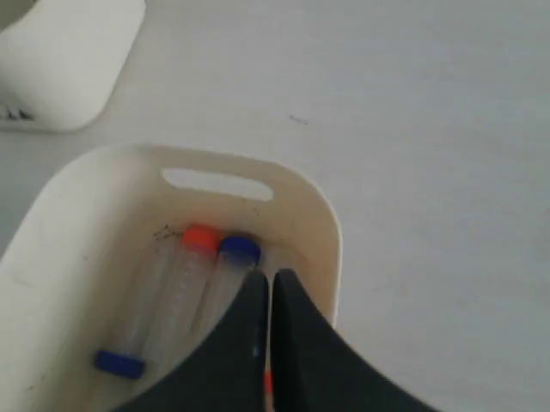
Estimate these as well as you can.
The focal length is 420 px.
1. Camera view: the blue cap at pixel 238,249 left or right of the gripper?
Left, I think.
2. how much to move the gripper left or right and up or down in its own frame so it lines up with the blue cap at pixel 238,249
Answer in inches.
It's 1.0 in to the left and 3.7 in down in the gripper's frame.
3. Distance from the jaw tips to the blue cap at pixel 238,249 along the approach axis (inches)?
Close to 8.0 in.
